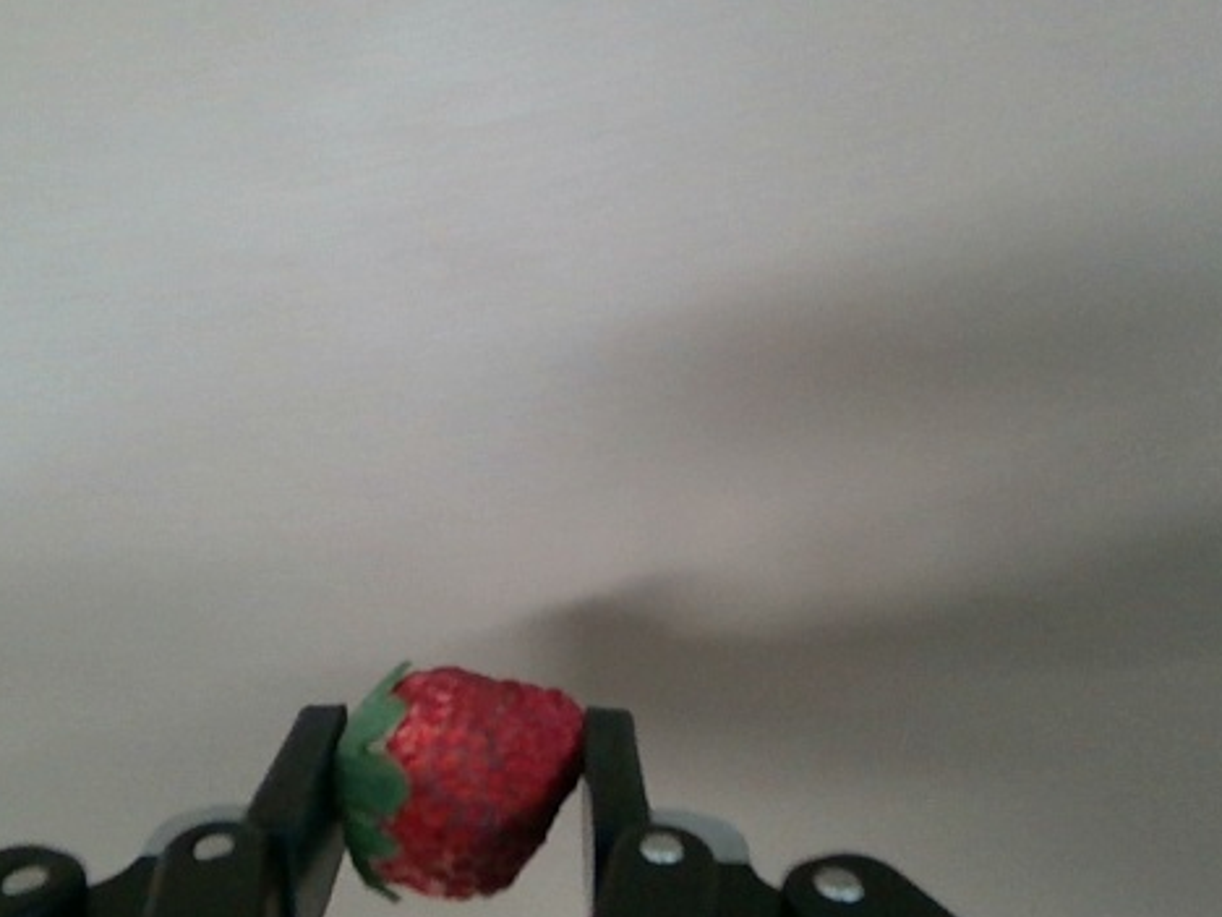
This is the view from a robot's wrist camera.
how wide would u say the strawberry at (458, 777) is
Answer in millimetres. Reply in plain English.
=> The physical width of the strawberry at (458, 777) comes out to 32 millimetres.
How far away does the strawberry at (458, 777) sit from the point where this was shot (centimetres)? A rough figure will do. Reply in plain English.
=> The camera sees the strawberry at (458, 777) at a depth of 13 centimetres.
